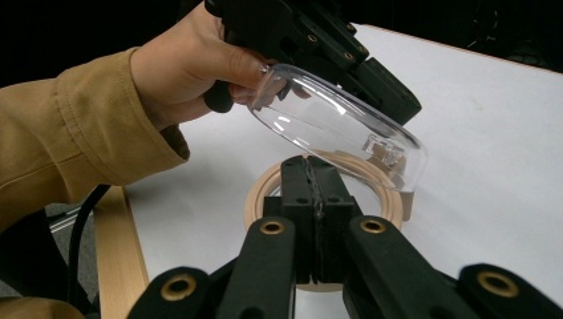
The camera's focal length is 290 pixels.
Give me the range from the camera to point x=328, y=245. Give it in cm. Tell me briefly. I'd estimate 7.7 cm.
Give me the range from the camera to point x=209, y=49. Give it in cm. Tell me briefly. I'd estimate 16.9 cm.
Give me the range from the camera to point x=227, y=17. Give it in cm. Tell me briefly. I'd estimate 15.1 cm.
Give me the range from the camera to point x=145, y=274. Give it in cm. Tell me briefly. I'd estimate 23.9 cm.
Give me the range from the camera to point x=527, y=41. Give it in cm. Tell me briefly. I'd estimate 141.5 cm.
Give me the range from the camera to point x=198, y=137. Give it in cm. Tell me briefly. I'd estimate 36.8 cm.
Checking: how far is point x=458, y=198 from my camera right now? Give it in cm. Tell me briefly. About 24.1 cm.
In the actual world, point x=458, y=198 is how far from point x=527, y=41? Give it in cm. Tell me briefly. Looks like 170.6 cm.
